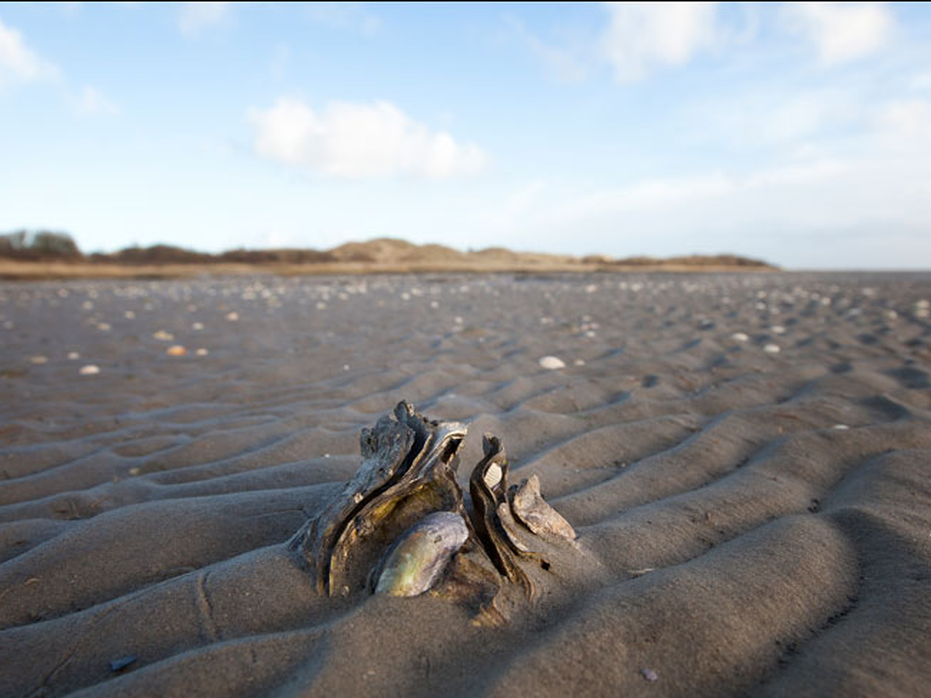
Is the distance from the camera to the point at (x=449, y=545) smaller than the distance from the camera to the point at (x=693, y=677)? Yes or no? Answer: No.
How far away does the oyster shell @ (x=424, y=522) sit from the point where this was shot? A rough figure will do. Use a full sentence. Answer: The range from the camera to the oyster shell @ (x=424, y=522) is 39 centimetres.
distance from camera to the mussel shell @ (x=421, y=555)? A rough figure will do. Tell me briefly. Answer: The depth at the mussel shell @ (x=421, y=555) is 38 centimetres.
